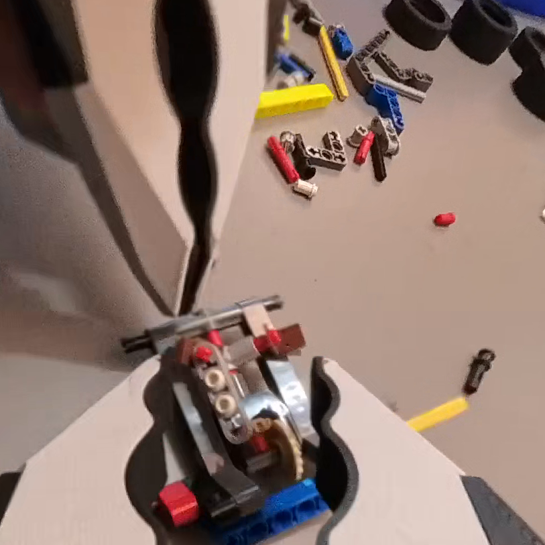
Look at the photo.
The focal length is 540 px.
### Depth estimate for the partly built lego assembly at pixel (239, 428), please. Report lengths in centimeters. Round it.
The depth is 15cm.

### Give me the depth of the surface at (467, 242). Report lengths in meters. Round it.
I'd say 0.30m.

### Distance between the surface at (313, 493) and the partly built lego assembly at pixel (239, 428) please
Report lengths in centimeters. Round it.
3cm

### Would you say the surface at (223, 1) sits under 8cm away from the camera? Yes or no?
no

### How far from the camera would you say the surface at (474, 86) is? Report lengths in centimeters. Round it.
I'd estimate 42cm.

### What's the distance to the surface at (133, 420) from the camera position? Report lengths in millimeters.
The depth is 100mm.

